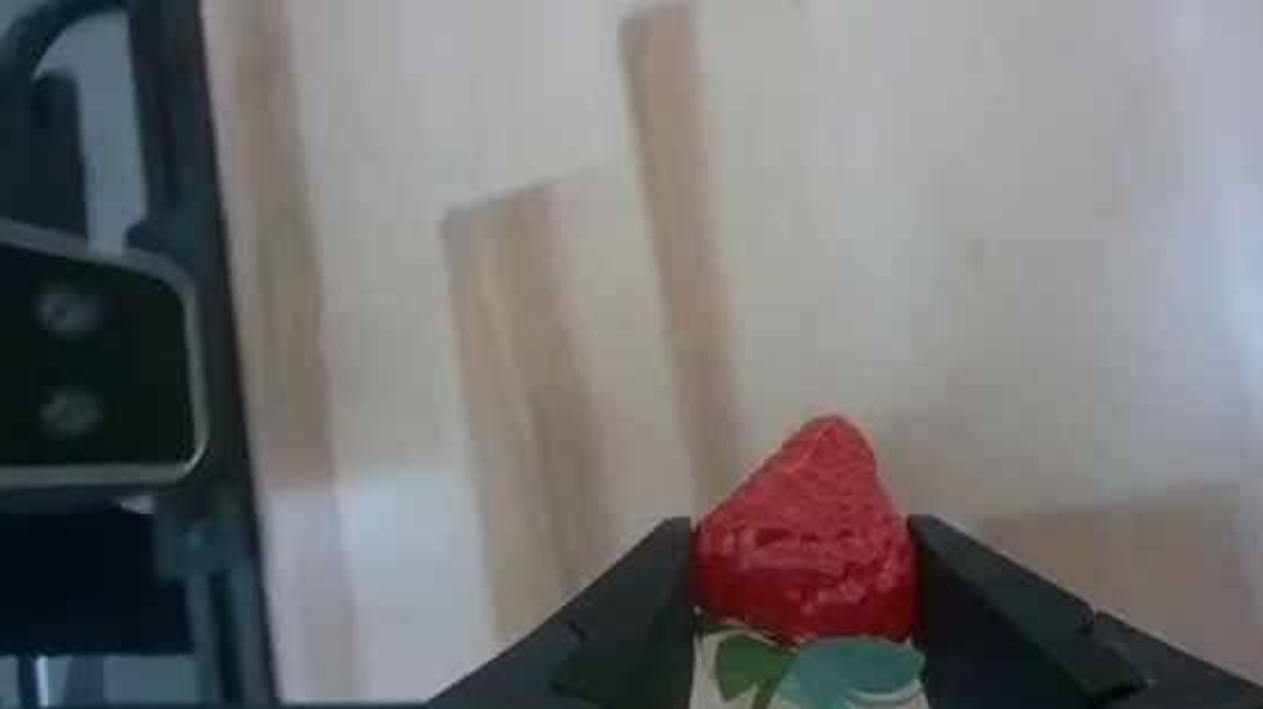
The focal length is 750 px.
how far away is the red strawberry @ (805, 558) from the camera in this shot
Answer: I'd estimate 0.090 m.
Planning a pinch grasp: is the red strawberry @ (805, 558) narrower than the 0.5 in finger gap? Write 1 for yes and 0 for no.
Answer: 0
